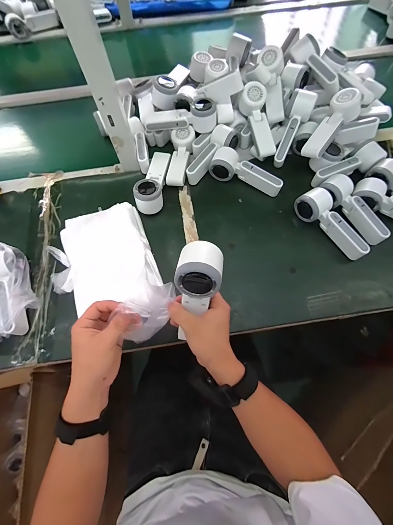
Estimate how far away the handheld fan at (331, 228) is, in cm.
51.1
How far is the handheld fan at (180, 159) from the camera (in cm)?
58.7
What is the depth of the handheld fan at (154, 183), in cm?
56.2
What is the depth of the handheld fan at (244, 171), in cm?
56.7
